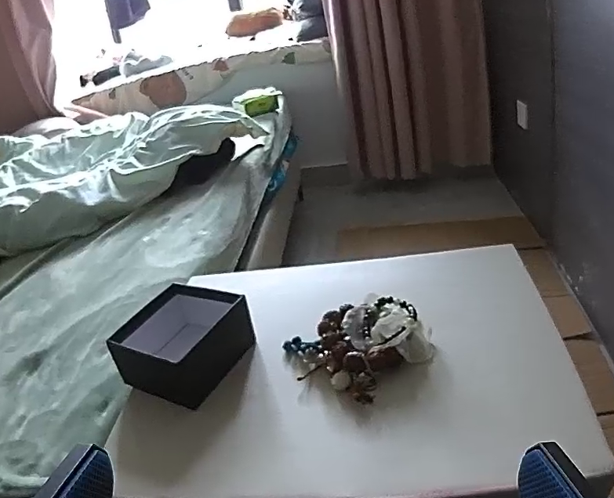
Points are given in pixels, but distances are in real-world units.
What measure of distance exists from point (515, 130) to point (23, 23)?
80.32 inches

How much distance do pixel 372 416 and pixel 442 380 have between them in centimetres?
7.4

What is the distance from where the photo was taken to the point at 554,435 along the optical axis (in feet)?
1.05

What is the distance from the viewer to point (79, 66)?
95.96 inches

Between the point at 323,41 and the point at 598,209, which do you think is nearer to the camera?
the point at 598,209

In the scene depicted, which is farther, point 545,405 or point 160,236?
point 160,236

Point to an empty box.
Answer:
(184, 350)

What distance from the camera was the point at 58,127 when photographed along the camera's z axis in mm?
1735

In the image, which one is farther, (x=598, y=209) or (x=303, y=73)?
(x=303, y=73)

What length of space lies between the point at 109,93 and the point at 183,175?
125.9cm

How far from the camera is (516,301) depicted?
0.48 m

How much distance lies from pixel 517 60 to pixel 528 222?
55.9 centimetres

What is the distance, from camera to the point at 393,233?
5.351 feet

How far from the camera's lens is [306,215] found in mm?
1888

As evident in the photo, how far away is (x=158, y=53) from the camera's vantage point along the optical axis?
224.4 centimetres

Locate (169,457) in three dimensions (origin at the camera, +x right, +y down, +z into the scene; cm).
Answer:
(-11.9, 17.7, 37.6)

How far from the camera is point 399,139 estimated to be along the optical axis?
1.84m

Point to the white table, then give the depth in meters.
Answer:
(384, 443), 0.356 meters

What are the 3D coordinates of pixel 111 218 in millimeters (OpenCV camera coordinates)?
(-399, -71, 938)
